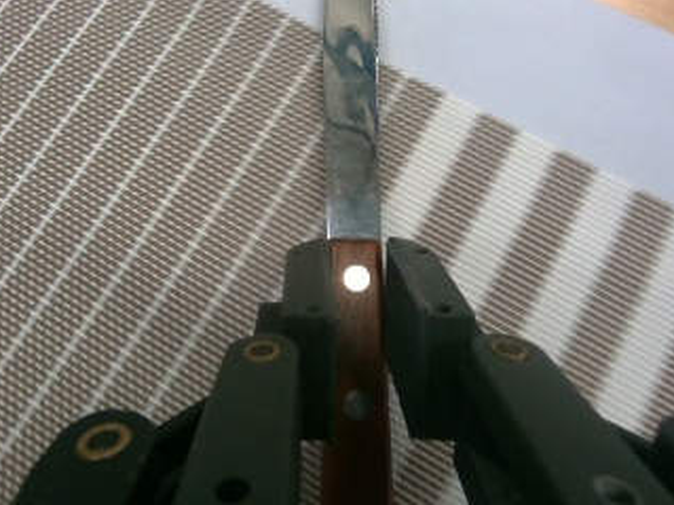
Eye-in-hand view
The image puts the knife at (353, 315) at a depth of 90 millimetres.
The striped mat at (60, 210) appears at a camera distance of 117 millimetres.
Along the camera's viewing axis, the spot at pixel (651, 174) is 128 millimetres out.
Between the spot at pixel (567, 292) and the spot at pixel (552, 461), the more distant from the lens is the spot at pixel (567, 292).
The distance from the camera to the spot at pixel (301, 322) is 72 millimetres.
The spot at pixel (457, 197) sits 123 millimetres from the camera.
